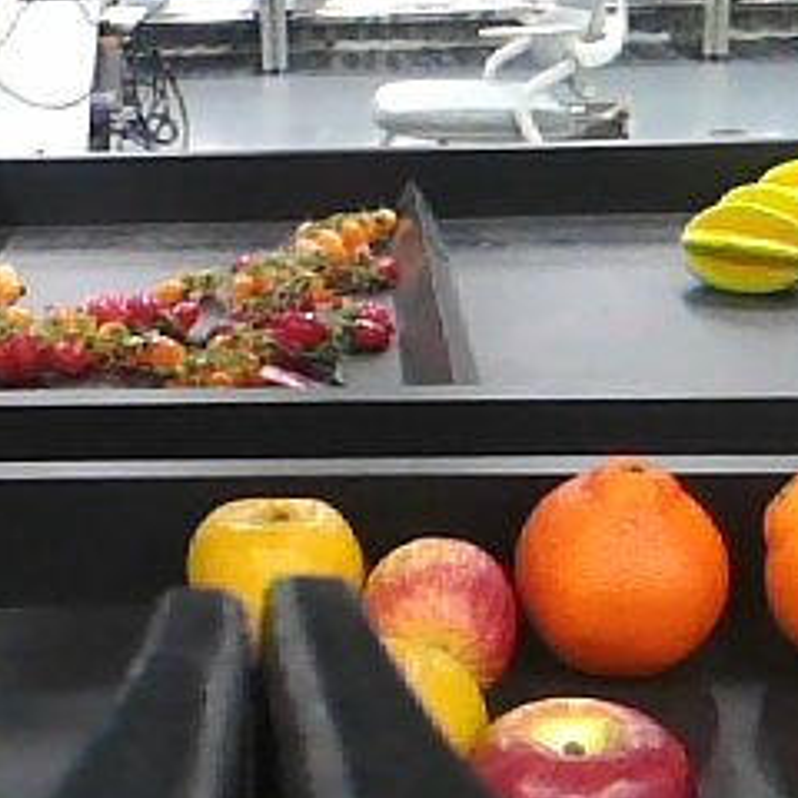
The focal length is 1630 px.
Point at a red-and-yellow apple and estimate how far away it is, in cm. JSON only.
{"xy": [433, 586], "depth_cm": 70.1}
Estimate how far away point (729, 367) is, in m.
1.15
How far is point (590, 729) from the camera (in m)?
0.57
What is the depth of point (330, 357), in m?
1.18
